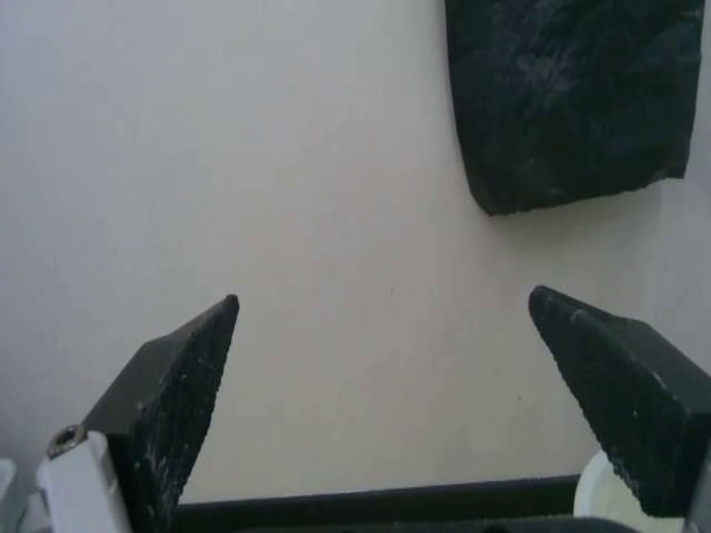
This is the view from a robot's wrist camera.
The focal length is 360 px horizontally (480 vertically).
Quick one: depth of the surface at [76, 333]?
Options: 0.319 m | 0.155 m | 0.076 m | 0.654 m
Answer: 0.654 m
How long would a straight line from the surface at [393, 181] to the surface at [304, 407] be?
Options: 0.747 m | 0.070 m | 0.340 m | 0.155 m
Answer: 0.340 m
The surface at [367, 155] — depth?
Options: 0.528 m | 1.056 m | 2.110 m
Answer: 0.528 m
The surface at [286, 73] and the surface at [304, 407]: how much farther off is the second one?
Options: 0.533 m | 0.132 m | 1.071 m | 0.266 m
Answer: 0.132 m
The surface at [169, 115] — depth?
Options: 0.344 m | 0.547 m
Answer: 0.547 m
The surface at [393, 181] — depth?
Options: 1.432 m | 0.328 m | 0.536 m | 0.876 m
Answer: 0.536 m
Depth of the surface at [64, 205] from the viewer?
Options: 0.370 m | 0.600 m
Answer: 0.600 m
